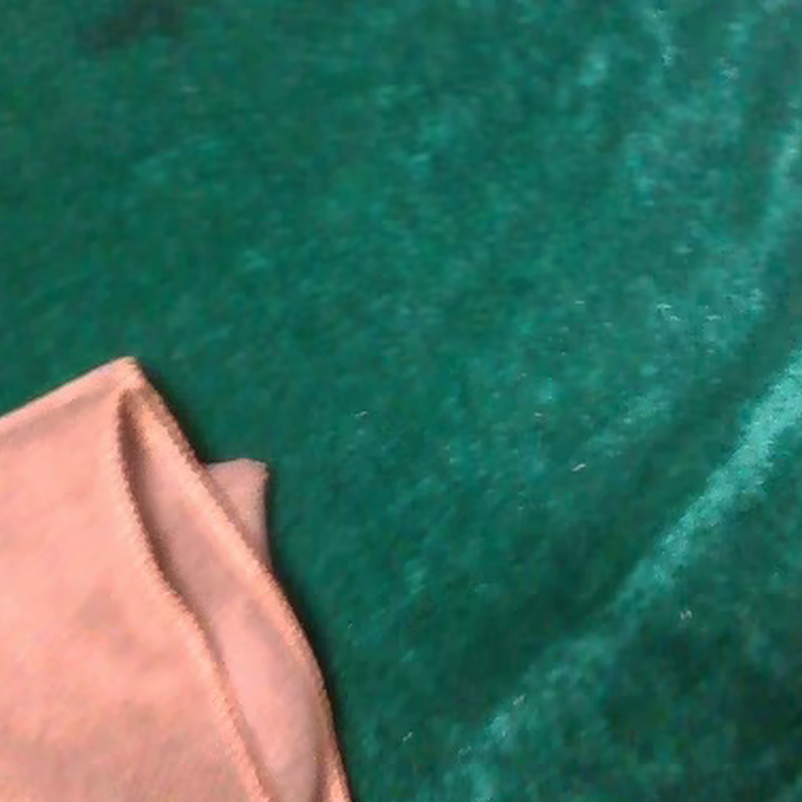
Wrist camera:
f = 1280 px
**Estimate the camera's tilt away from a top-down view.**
12 deg

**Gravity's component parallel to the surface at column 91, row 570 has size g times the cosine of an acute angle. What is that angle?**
82 deg

